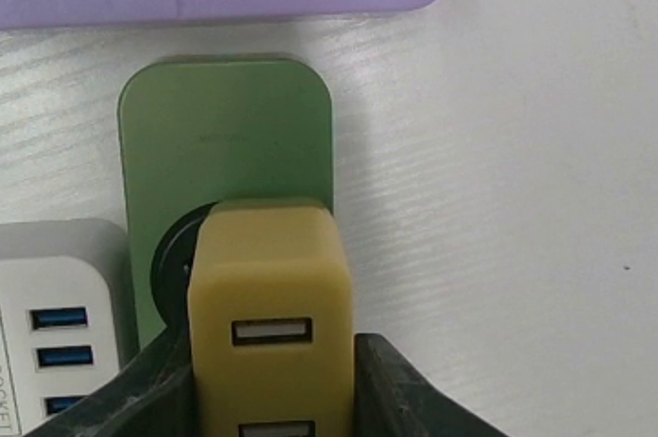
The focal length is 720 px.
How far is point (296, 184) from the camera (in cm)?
15.3
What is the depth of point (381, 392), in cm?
10.5
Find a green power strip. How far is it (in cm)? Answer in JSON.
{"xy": [214, 130], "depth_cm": 14.9}
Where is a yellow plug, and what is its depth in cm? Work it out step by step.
Pixel: (270, 297)
Endpoints: (192, 344), (352, 344)
Size in the image = 352 - 192 = 160 px
Physical size ≈ 2.6 cm
Depth = focal length · physical size / size in the image = 720 · 2.6 / 160 = 11.7 cm
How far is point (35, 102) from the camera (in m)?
0.174
